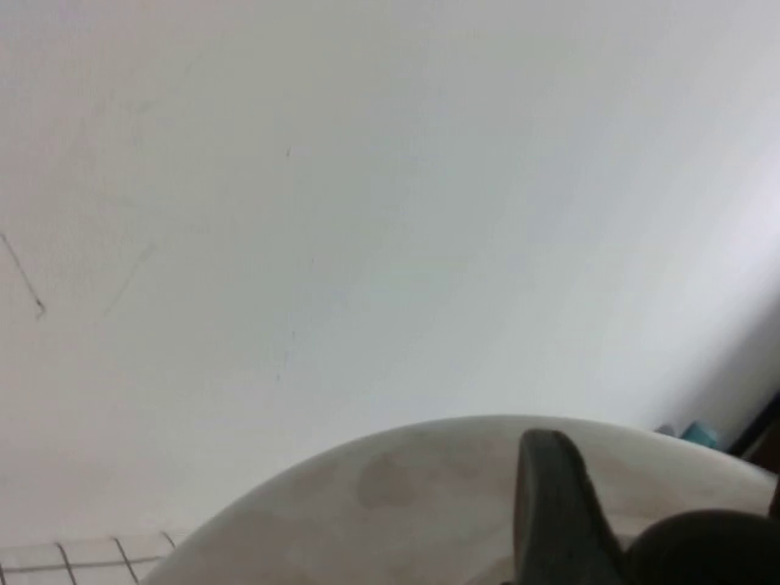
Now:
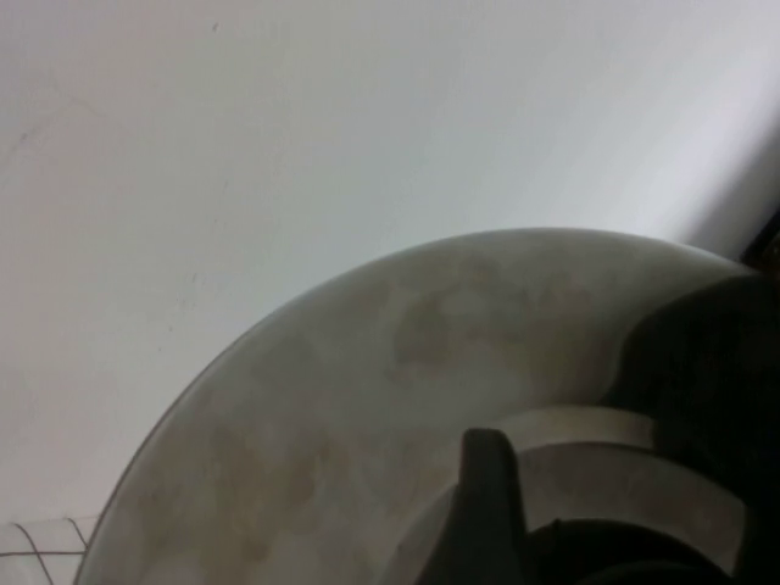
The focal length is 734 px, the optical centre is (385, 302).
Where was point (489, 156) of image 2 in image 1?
[561, 196]
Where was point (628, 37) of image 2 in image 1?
[702, 64]
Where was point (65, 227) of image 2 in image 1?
[177, 309]
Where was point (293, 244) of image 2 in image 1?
[373, 297]
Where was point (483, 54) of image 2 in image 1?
[538, 112]
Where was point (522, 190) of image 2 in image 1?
[603, 219]
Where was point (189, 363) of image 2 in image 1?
[292, 402]
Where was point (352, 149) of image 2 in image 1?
[418, 213]
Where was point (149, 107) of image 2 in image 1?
[233, 212]
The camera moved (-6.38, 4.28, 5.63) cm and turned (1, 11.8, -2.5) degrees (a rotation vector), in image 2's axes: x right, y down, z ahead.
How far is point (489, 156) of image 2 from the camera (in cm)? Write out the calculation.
Same point in image 1: (561, 196)
Lens distortion: small
With the camera's turn undone = (561, 196) rotated by (-1, -11.8, 2.5) degrees = (410, 216)
Parallax in x = 410 - 489 = -79 px
Pixels from centre = 410 - 385 = 25 px
Depth = (focal length * move right - pixels from centre * move ahead) / parallax = (734 * (-6.38) - 25 * 5.63) / (-79) = (-4682.92 - 140.75) / (-79) = -4823.67 / (-79) = 61.1 cm
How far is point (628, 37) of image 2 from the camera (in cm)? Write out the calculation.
Same point in image 1: (702, 64)
Lens distortion: small
With the camera's turn undone = (702, 64) rotated by (-1, -11.8, 2.5) degrees = (543, 103)
Parallax in x = 543 - 628 = -85 px
Pixels from centre = 543 - 385 = 158 px
Depth = (focal length * move right - pixels from centre * move ahead) / parallax = (734 * (-6.38) - 158 * 5.63) / (-85) = (-4682.92 - 889.54) / (-85) = -5572.46 / (-85) = 65.6 cm
